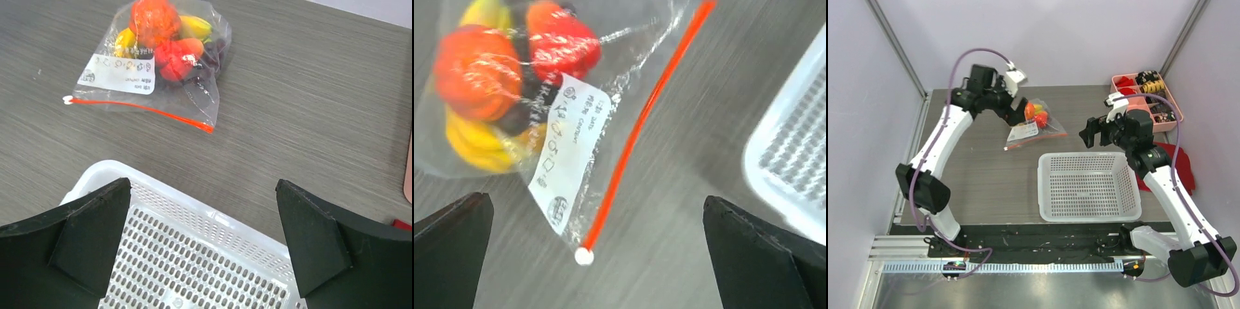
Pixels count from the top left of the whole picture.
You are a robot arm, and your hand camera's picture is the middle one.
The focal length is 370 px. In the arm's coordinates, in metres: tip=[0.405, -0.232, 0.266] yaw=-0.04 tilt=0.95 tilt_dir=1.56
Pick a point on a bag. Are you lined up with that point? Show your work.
Bag: pixel (595, 203)
Where the gripper would land, going straight down: (609, 189)
Offset right in the picture ≈ -0.016 m
Offset up in the picture ≈ -0.016 m
Picture right, in the arm's axes = (cos(yaw), sin(yaw)) = (cos(-0.04), sin(-0.04)) = (0.999, -0.040)
Picture up, in the arm's axes = (-sin(yaw), cos(yaw)) = (0.040, 0.999)
Move = offset right * picture right + offset up * picture up = -0.016 * (0.999, -0.040) + (-0.016) * (0.040, 0.999) = (-0.017, -0.015) m
New position = tip + move = (0.405, -0.232) + (-0.017, -0.015) = (0.388, -0.247) m
Length of the move = sqrt((-0.017)^2 + (-0.015)^2) = 0.023 m
Lined up (within 0.02 m)? 0.023 >= 0.02, so no
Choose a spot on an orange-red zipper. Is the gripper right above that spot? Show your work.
Orange-red zipper: pixel (637, 130)
Where the gripper would land, going straight down: (609, 189)
Offset right in the picture ≈ 0.029 m
Offset up in the picture ≈ 0.064 m
Picture right, in the arm's axes = (cos(yaw), sin(yaw)) = (cos(-0.04), sin(-0.04)) = (0.999, -0.040)
Picture up, in the arm's axes = (-sin(yaw), cos(yaw)) = (0.040, 0.999)
Move = offset right * picture right + offset up * picture up = 0.029 * (0.999, -0.040) + 0.064 * (0.040, 0.999) = (0.032, 0.063) m
New position = tip + move = (0.405, -0.232) + (0.032, 0.063) = (0.437, -0.169) m
Length of the move = sqrt(0.032^2 + 0.063^2) = 0.071 m
Lined up (within 0.02 m)? 0.071 >= 0.02, so no
